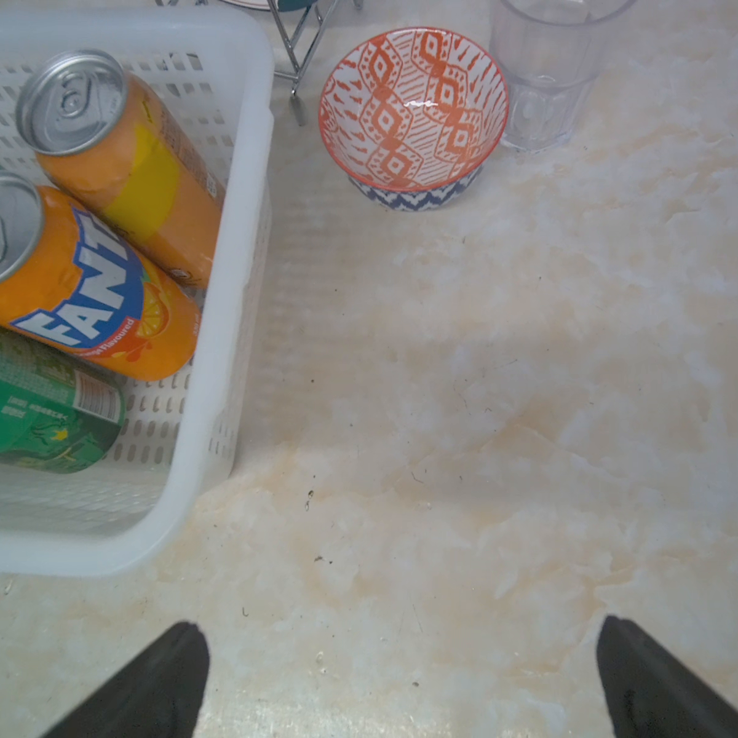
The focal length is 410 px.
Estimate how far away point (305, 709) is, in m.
0.228
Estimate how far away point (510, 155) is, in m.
0.299
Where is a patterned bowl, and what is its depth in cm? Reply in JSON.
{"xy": [414, 96], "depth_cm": 29.0}
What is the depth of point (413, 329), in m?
0.274
